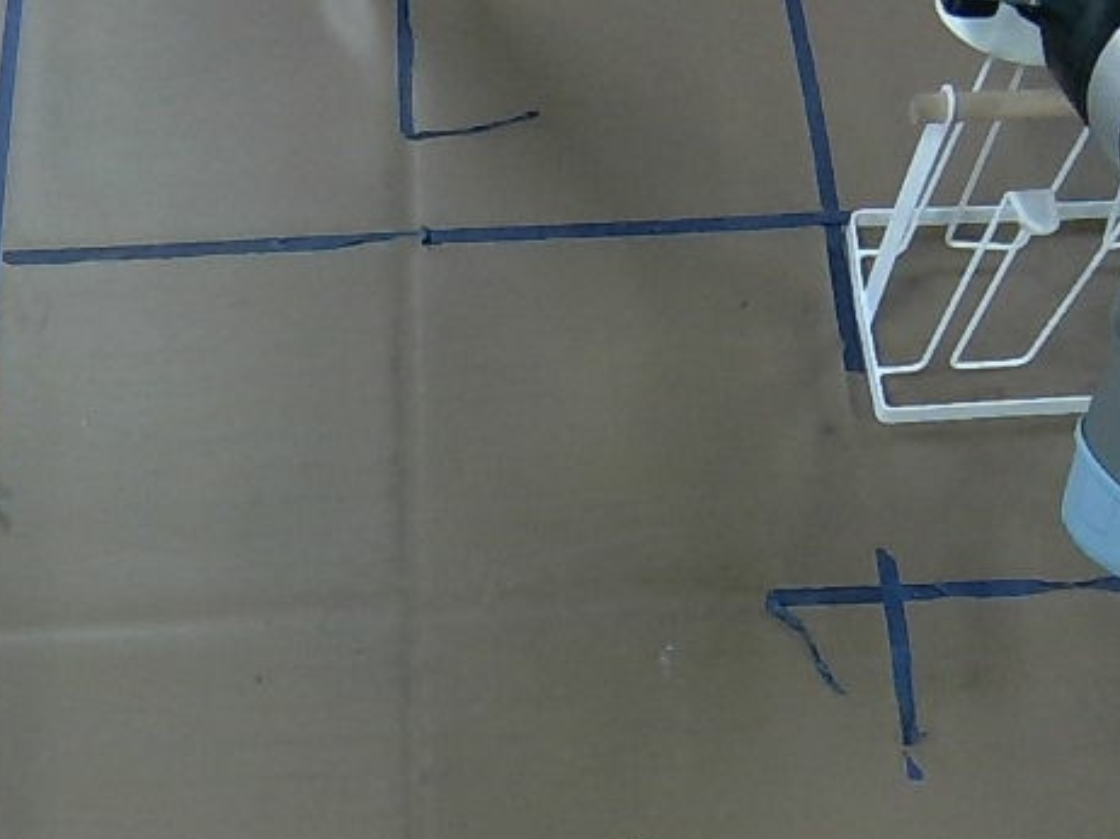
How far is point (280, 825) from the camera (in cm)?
83.9
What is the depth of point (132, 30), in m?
1.06
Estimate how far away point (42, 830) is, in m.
0.85
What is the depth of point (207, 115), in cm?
103.1
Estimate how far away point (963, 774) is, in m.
0.83
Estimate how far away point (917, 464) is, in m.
0.91
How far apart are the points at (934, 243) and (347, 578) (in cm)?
38.5
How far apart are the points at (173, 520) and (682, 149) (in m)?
0.38
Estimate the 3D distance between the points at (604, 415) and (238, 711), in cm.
26.0
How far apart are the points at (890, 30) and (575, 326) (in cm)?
28.9
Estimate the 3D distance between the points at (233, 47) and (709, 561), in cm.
44.7
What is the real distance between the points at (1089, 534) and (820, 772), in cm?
21.3
